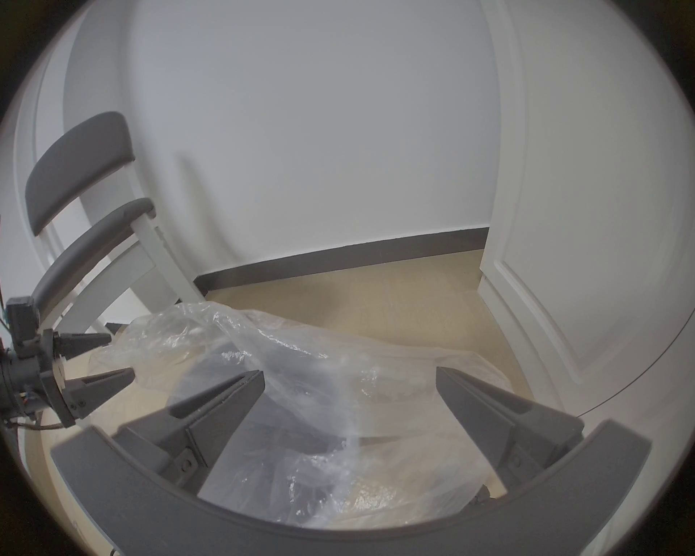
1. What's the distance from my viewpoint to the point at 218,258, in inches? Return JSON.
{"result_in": 26.3}
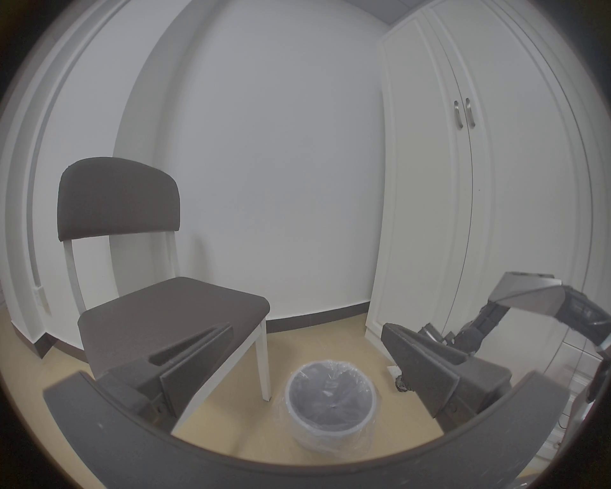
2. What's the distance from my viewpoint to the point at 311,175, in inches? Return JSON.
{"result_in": 31.1}
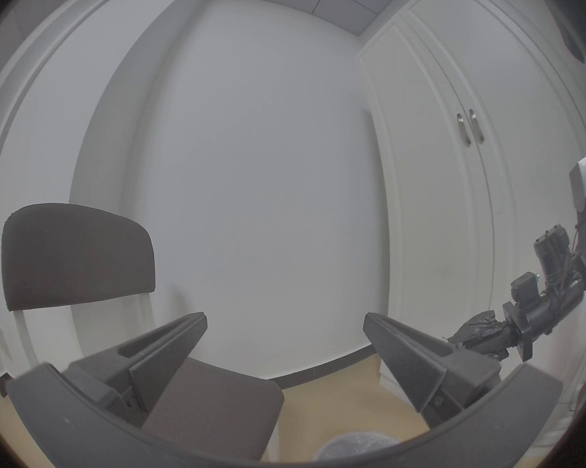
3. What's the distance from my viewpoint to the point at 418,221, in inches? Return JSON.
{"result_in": 21.9}
